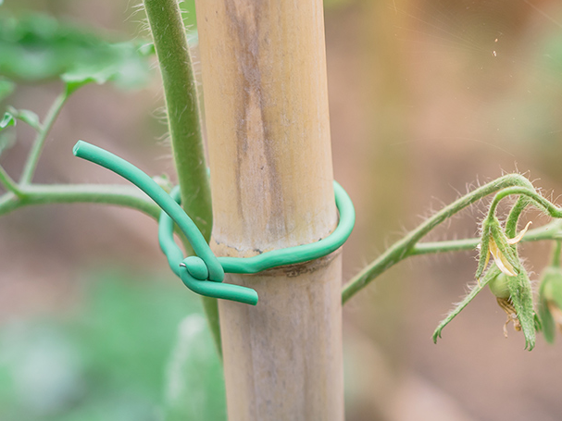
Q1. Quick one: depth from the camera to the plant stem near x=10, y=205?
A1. Approx. 8.1 inches

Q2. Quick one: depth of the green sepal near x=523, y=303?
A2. Approx. 6.7 inches

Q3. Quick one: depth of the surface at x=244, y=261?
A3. Approx. 6.8 inches

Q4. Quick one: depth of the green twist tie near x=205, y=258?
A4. Approx. 6.8 inches

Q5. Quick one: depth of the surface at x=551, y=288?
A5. Approx. 7.7 inches

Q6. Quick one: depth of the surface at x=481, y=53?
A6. Approx. 7.3 inches

